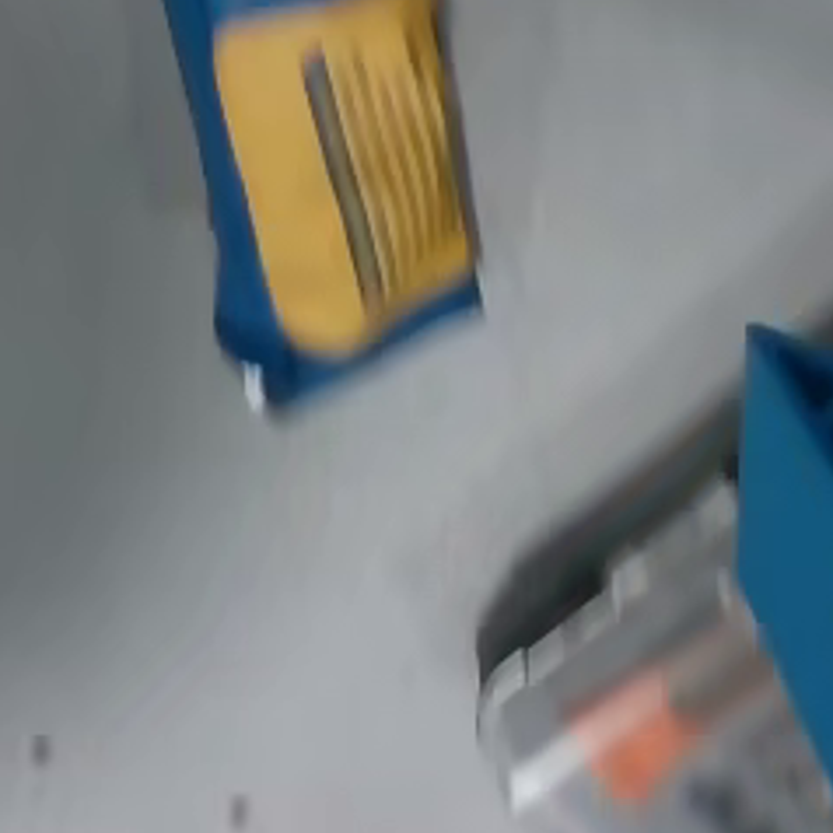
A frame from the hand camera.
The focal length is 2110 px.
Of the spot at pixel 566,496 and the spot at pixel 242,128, the spot at pixel 566,496 is lower.
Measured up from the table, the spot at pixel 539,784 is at 19 mm.
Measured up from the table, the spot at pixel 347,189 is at 28 mm.
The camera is 302 mm above the table.
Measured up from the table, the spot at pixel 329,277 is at 28 mm.
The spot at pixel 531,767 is 18 mm above the table.
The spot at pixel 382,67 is 27 mm above the table.
